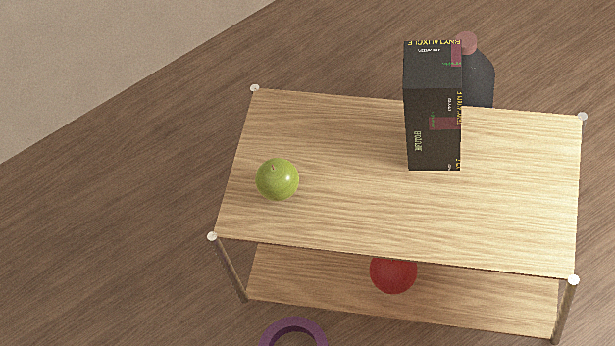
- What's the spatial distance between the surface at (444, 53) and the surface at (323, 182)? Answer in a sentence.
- The vector from the surface at (444, 53) to the surface at (323, 182) has a length of 0.27 meters.
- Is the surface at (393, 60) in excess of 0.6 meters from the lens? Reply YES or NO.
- YES
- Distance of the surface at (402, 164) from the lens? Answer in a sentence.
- The camera's distance to the surface at (402, 164) comes out to 1.21 meters.
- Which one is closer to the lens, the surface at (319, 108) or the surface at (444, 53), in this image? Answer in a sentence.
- Of the surface at (319, 108) and the surface at (444, 53), the one in front from the camera's view is the surface at (444, 53).
